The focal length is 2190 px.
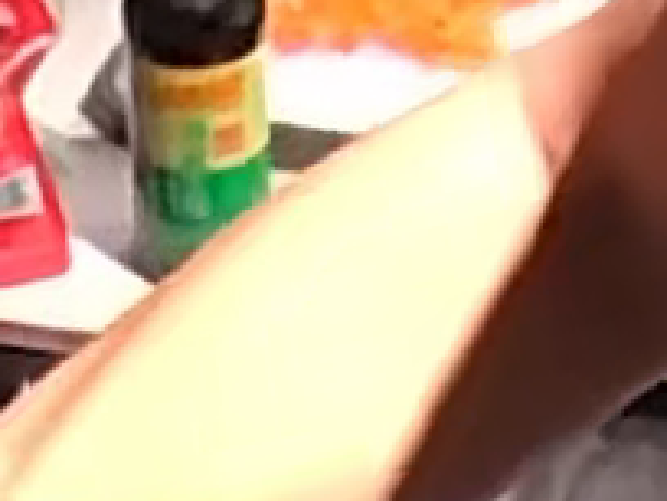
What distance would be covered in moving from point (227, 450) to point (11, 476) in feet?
0.15

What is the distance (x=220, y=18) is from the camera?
1.00m

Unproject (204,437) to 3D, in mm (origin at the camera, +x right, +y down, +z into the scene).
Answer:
(-26, 38, 450)

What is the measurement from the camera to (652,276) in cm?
44.2

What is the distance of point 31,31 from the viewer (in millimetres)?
1016

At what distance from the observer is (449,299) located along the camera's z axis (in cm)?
45.2

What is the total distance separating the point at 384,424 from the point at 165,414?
4.5 centimetres

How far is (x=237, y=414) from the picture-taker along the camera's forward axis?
450 mm

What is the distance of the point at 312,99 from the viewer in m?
1.19

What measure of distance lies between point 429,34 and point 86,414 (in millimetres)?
789

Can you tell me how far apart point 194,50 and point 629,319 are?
22.59 inches

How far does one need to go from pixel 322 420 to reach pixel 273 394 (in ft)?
0.04

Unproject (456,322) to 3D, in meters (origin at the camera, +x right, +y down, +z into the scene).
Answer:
(0.025, 0.015, 0.451)

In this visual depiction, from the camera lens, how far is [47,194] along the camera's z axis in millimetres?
1058

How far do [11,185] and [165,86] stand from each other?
104 millimetres

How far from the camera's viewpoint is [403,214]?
0.46m

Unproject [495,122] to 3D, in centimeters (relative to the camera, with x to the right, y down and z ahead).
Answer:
(3.3, -2.6, 45.8)

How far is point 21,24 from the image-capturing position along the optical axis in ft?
3.29
